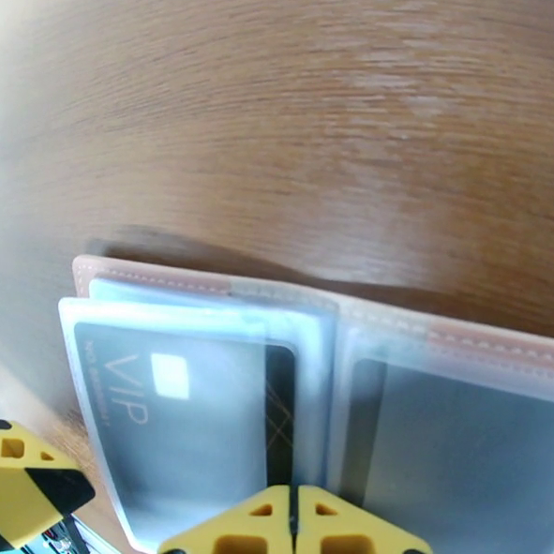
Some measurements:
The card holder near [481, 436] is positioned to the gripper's right.
